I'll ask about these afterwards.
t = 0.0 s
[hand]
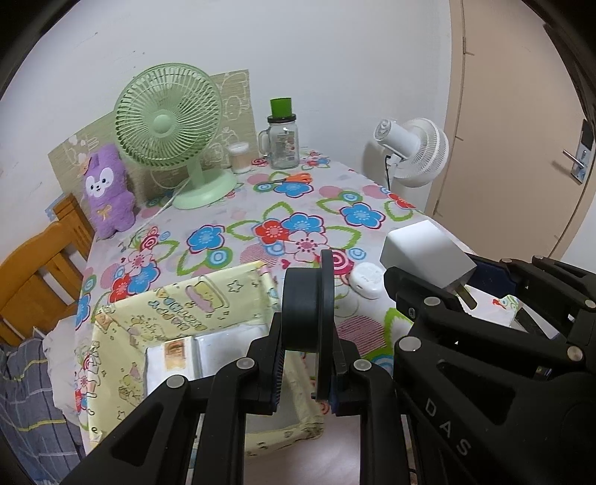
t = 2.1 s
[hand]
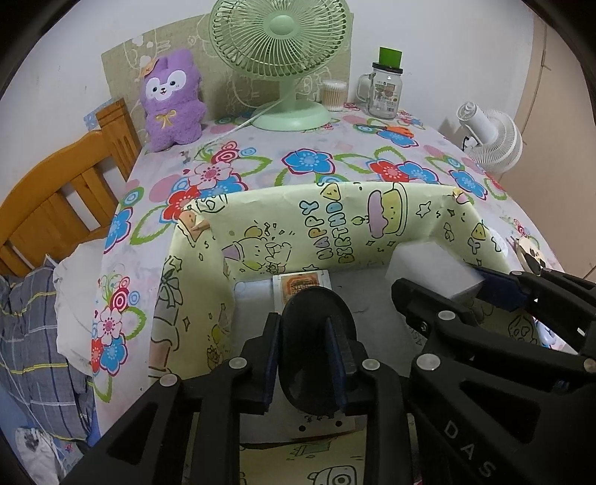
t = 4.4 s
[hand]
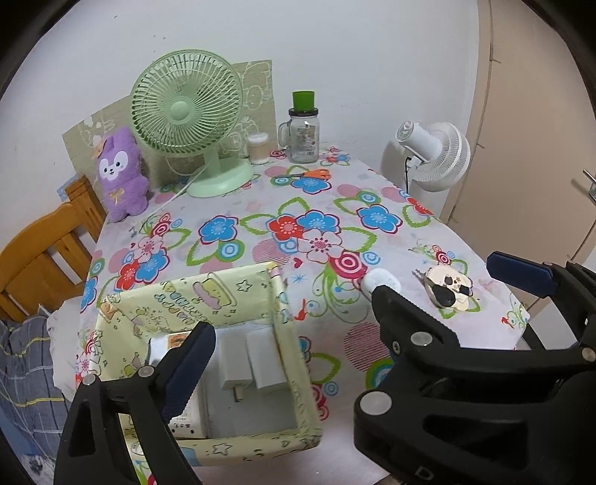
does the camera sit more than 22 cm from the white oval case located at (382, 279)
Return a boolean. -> True
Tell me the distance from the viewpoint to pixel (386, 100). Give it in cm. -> About 63.1 cm
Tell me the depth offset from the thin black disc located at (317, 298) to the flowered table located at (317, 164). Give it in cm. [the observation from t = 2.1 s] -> About 19.4 cm
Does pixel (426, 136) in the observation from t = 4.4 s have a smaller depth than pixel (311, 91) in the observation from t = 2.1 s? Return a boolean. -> False
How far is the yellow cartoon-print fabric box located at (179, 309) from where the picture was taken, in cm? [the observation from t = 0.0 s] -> About 20.5 cm
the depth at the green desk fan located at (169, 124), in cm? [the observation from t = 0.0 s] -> About 29.0 cm
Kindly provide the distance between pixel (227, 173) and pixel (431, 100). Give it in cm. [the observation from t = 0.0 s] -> About 104.7 cm
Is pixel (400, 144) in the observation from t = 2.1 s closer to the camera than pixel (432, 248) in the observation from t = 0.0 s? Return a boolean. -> False
